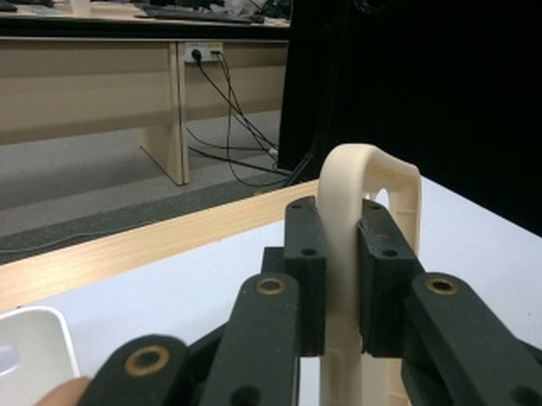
Length of the straight line joining the surface at (234, 90) and the surface at (41, 104), in feet?
2.4 feet

Would the surface at (234, 90) be farther from the viewpoint than the surface at (41, 104)? Write 1 for yes and 0 for no.
1

Give the depth of the surface at (447, 318) relative to the camera. Give it in feet.
0.2 feet

I need to know: is the surface at (373, 109) over 7 feet from the camera? Write 1 for yes and 0 for no.
0

